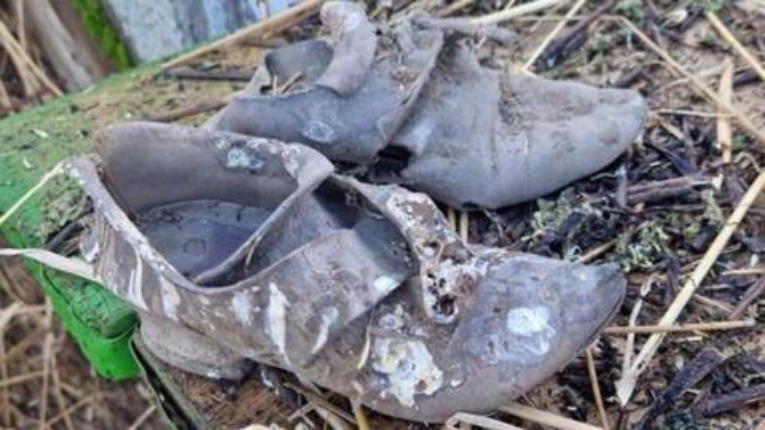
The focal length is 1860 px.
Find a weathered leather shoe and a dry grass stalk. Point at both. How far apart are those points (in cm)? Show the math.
Weathered leather shoe: at (322, 276), depth ≈ 79.4 cm
Dry grass stalk: at (679, 327), depth ≈ 86.3 cm
Gap in the image plane ≈ 16.6 cm
Depth gap = 86.3 − 79.4 = 6.9 cm
Total distance = √(gap in the image plane² + depth gap²) = √(16.6² + 6.9²) = 18.0 cm
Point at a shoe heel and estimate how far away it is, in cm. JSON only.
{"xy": [192, 351], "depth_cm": 87.7}
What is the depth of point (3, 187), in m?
1.034
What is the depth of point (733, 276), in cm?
90.0
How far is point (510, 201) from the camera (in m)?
0.953
